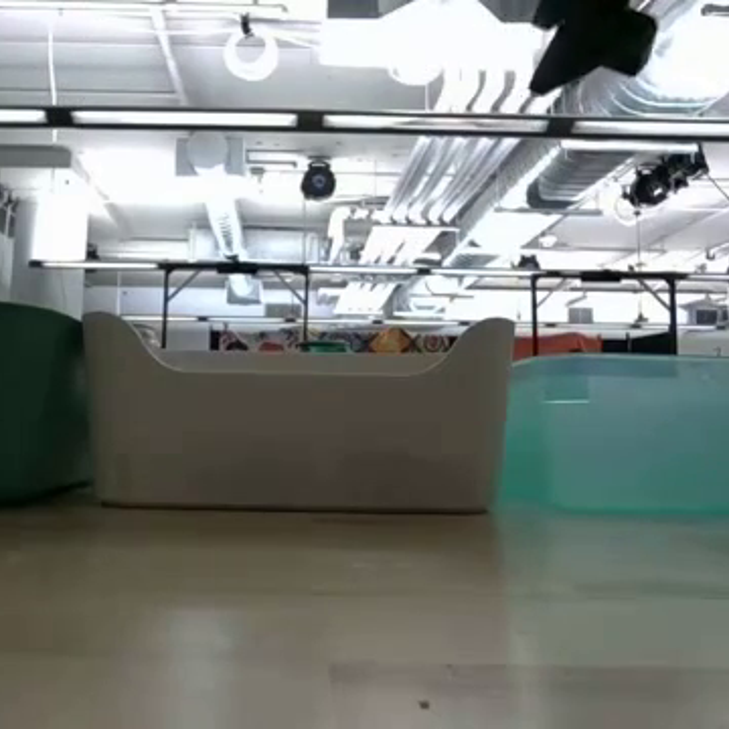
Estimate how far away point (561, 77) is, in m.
0.388
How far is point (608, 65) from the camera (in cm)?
44.4
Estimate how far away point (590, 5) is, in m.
0.398
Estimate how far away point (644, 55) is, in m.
0.422
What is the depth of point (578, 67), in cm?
38.7
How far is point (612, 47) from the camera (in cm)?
38.8
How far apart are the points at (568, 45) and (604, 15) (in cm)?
3.0
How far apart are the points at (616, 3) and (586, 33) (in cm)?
3.0
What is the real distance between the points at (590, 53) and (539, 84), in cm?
3.3
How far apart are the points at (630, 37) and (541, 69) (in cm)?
5.6
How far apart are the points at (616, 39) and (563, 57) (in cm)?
3.1
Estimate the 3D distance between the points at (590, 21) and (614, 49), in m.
0.022
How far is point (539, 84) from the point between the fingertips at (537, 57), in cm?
2.4
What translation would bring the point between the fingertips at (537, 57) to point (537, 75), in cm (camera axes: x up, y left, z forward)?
0.0, -0.9, 2.3
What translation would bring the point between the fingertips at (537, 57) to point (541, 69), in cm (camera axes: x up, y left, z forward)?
0.4, -1.1, 2.3
